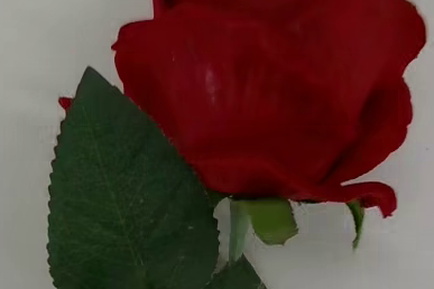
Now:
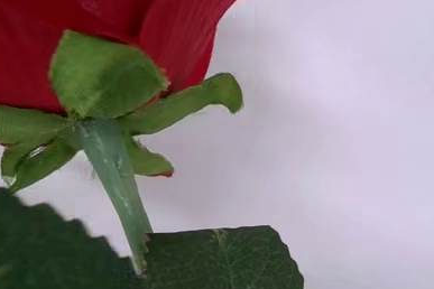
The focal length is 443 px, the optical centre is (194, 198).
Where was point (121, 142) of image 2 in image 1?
moved
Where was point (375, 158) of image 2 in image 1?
out of view
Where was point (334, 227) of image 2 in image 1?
out of view
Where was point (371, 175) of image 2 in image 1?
out of view
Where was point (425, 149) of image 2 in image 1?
out of view
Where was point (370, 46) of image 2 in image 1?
out of view
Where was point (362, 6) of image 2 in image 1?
out of view
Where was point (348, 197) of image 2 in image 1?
out of view
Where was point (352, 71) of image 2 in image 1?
out of view
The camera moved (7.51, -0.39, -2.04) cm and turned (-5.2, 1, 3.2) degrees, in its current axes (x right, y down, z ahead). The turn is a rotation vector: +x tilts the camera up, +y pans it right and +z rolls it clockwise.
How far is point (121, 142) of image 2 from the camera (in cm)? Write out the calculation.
Same point in image 1: it moved, so can't triangulate
Depth by eye: about 9.0 cm
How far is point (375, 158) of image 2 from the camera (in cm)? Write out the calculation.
Same point in image 1: out of view, so can't triangulate
Depth by eye: about 17.1 cm
